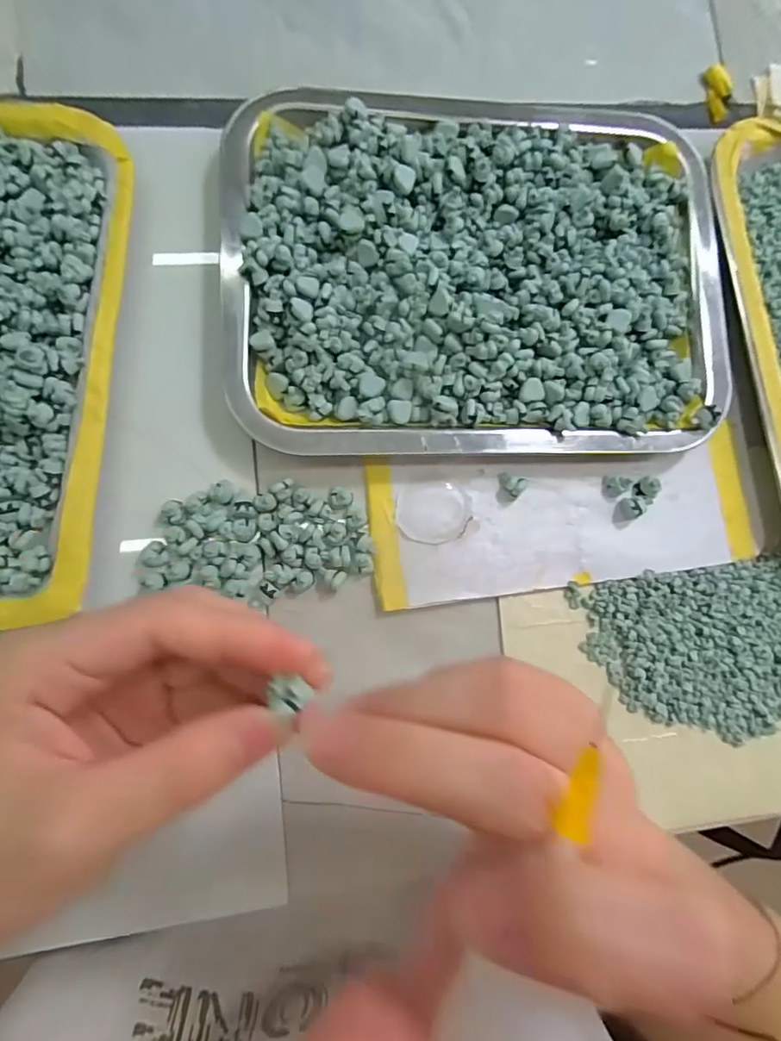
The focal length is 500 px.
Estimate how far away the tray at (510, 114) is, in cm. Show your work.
Edge pixels: (220, 271), (720, 271)
Actual size: about 25.8 cm
Apparent size = 720 - 220 = 500 px
Depth = focal length * actual size / apparent size = 500 * 25.8 / 500 = 25.8 cm
